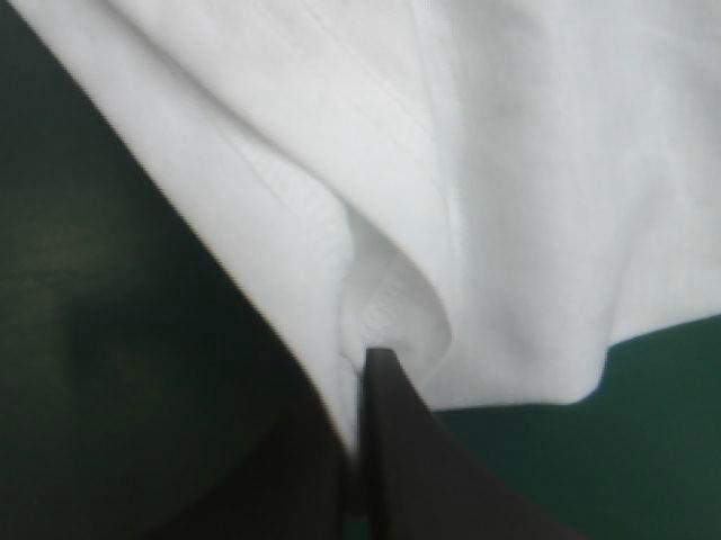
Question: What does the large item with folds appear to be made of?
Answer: Thin woven fabric

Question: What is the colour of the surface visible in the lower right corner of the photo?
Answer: Dark green

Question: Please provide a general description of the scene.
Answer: The photo is a close, slightly blurred view of a folded white cloth against a dark green background. The cloth extends from the upper part of the image and gathers towards the bottom centre. Dark, tapering shapes that resemble gripper jaws meet the cloth there.

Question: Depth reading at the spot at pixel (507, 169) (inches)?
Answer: 4.8

